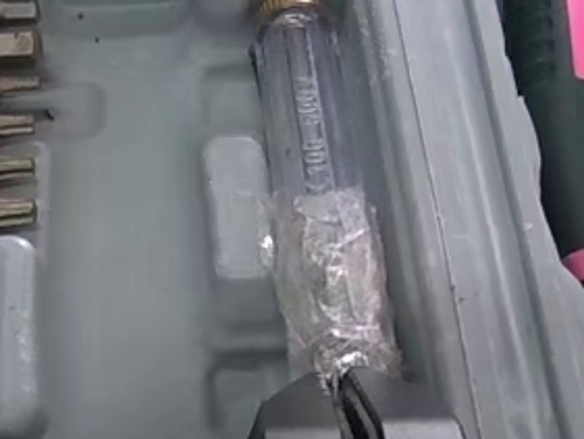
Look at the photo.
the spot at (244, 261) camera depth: 12.2 cm
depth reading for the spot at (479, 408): 10.6 cm
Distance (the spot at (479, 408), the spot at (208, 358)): 3.8 cm
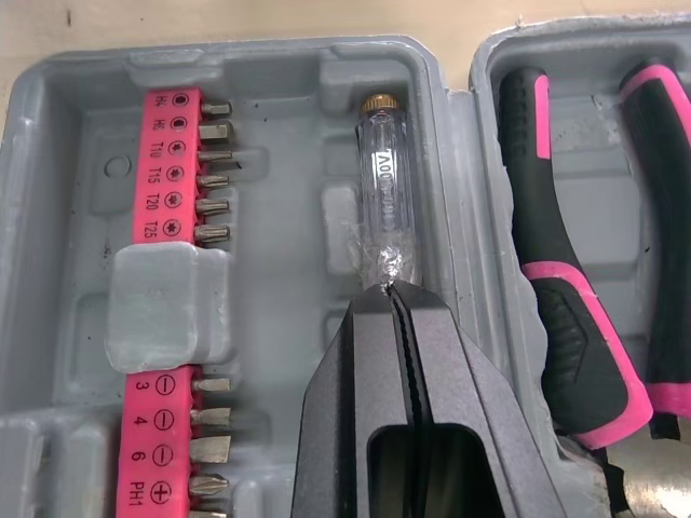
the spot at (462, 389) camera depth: 6.2 cm
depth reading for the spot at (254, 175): 12.5 cm
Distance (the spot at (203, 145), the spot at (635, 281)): 12.8 cm
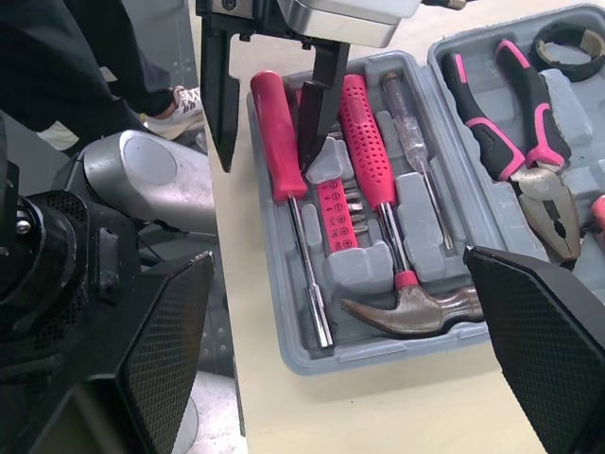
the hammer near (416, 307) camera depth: 19.4 cm
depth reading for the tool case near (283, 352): 19.8 cm
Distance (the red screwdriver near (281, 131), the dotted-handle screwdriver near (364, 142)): 5.3 cm
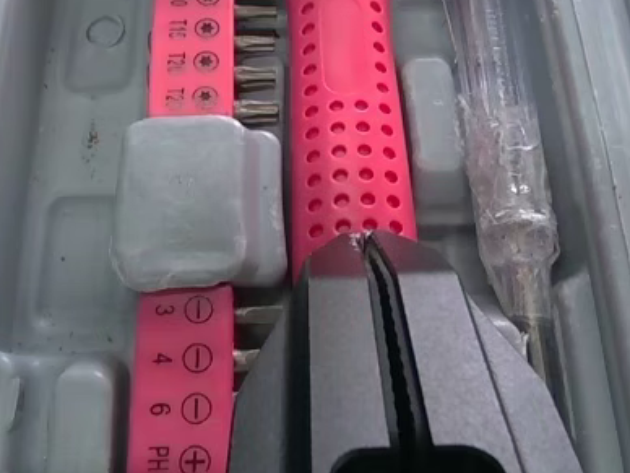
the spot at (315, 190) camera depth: 11.3 cm
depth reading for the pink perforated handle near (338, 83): 12.0 cm
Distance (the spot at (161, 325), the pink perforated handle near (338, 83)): 5.5 cm
